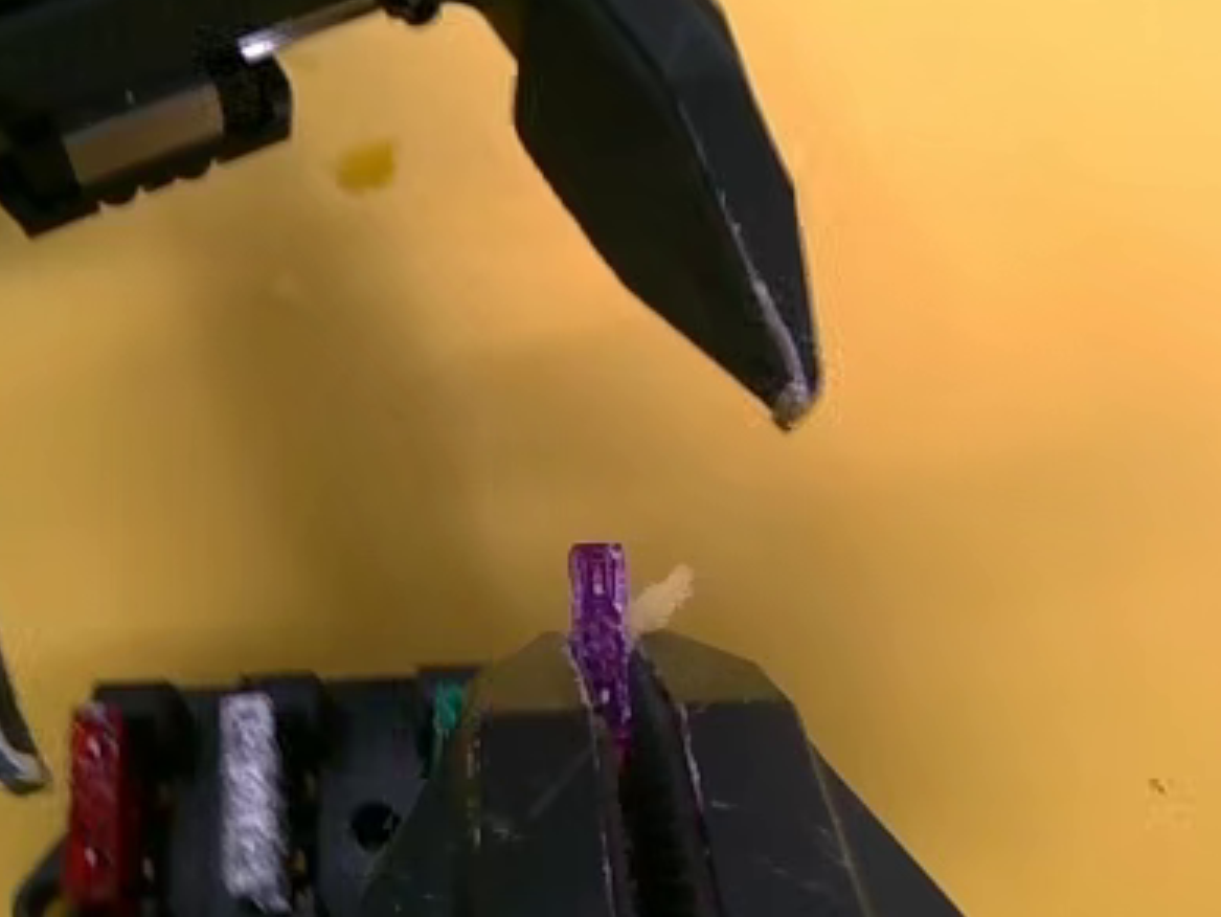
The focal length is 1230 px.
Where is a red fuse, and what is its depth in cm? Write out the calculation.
Pixel: (105, 814)
Edges: (97, 914), (114, 708)
Span in pixels = √((114 - 97)² + (914 - 708)²) = 207 px
Real span ≈ 2.1 cm
Depth = focal length × real span / span in pixels = 1230 × 2.1 / 207 = 12.5 cm
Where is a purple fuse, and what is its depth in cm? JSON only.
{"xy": [601, 591], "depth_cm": 9.9}
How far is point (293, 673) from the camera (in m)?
0.140
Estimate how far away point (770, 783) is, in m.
0.072
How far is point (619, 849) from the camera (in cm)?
6.8
